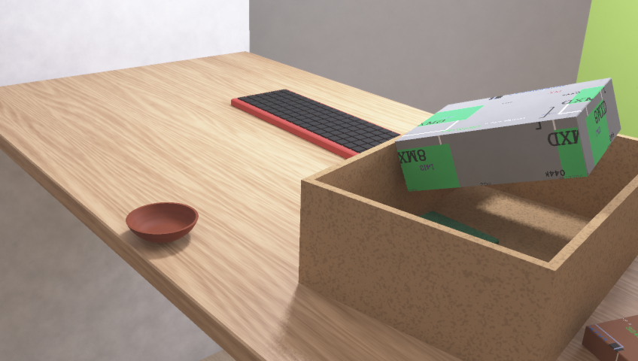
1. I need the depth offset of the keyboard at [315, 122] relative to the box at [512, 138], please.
Estimated 46.2 cm.
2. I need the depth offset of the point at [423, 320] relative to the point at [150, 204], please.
Estimated -20.1 cm.
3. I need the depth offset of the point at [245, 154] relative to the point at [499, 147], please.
Estimated 34.6 cm.
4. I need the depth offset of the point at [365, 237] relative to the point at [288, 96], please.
Estimated -65.4 cm.
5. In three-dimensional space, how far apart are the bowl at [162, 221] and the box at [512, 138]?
Around 42.4 cm.
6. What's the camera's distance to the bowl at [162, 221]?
The camera is 83.1 cm from the bowl at [162, 221].
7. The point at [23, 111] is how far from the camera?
The depth is 121.6 cm.
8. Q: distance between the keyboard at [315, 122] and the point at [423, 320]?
About 59.1 cm, straight-line.
